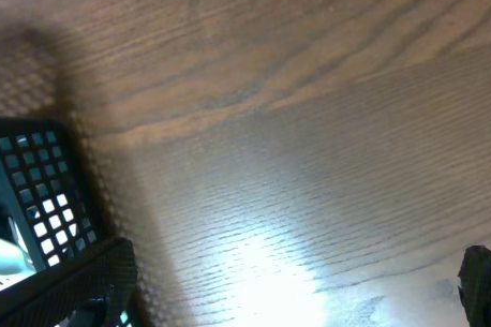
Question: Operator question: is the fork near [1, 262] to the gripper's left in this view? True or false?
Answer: True

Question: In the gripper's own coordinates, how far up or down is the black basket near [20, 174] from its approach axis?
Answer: Down: 43mm

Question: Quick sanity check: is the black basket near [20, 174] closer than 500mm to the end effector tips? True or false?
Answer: True

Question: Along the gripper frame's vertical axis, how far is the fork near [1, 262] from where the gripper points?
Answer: Down: 136mm

